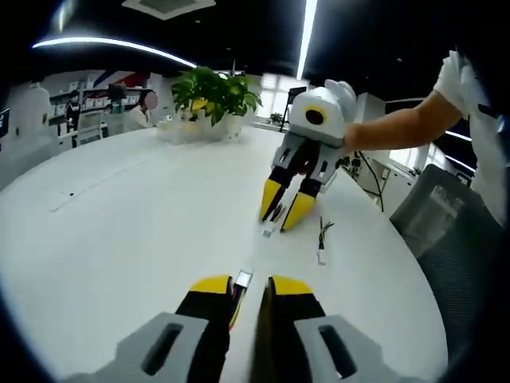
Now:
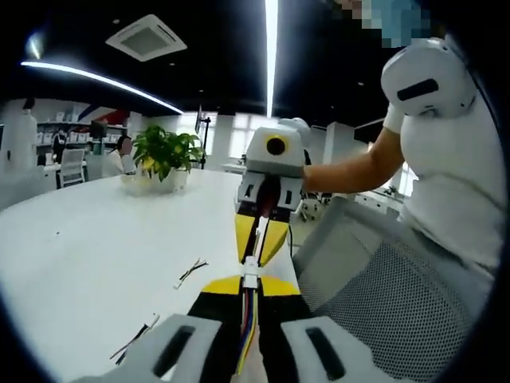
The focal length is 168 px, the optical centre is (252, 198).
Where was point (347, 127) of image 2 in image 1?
[379, 100]
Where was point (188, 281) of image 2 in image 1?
[327, 249]
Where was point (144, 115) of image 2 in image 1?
[164, 76]
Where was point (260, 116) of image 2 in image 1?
[290, 78]
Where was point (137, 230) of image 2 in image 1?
[204, 178]
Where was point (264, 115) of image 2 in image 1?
[294, 77]
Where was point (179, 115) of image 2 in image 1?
hidden
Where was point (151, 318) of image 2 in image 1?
hidden
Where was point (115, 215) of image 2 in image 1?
[161, 162]
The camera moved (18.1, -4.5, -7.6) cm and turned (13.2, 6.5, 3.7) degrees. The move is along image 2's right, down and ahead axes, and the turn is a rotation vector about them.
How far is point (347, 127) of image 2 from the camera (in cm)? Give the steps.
In image 1: (379, 100)
Lens distortion: too large to triangulate
Depth by eye ≈ 430.5 cm
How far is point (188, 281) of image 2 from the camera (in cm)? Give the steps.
In image 1: (327, 249)
Lens distortion: too large to triangulate
Depth by eye ≈ 24.4 cm
